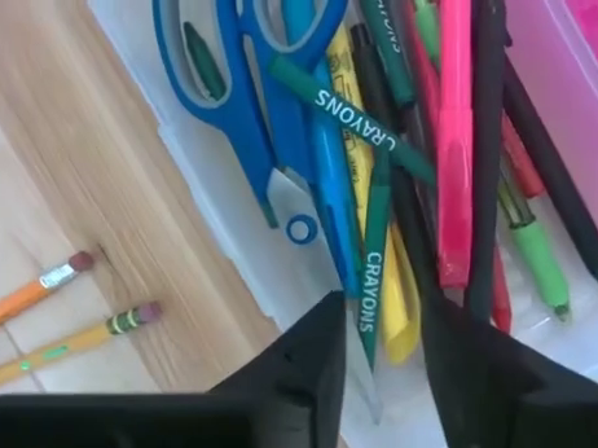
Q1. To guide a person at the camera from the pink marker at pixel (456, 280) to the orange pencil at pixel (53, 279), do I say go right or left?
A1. left

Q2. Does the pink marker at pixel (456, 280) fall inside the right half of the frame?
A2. yes

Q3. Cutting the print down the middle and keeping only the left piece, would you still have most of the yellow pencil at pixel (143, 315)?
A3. yes

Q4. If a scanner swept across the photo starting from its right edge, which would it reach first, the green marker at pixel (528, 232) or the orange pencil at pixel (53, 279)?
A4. the green marker

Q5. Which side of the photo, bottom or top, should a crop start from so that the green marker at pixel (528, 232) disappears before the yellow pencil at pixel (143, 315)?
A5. top

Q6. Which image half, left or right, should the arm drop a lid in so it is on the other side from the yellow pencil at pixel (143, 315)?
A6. right

